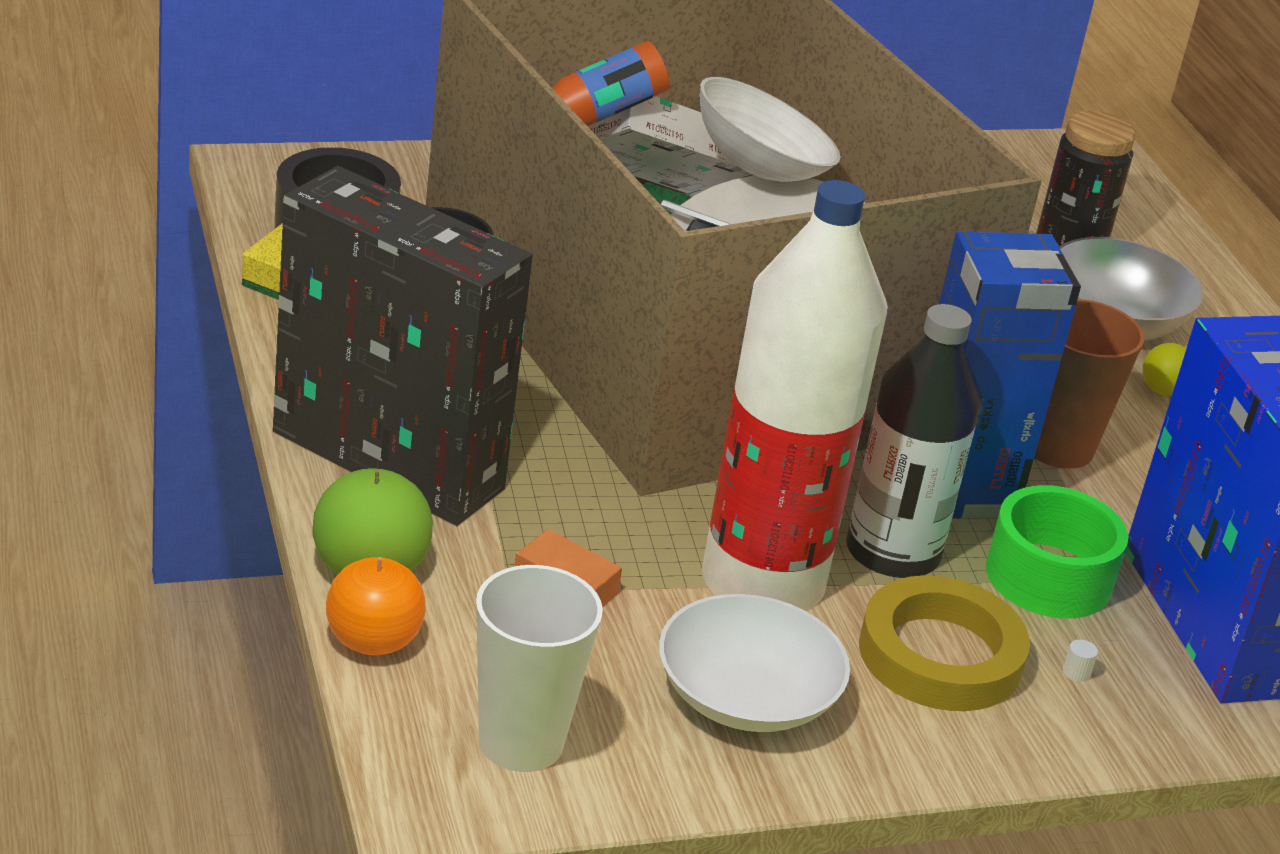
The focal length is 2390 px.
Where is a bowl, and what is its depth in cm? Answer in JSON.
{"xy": [766, 127], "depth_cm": 191.4}
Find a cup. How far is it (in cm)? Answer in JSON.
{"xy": [1088, 383], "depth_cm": 177.5}
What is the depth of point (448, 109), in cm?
192.3
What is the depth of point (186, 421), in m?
2.403
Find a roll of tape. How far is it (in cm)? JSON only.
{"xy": [937, 676], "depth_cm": 157.3}
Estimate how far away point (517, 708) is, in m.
1.447
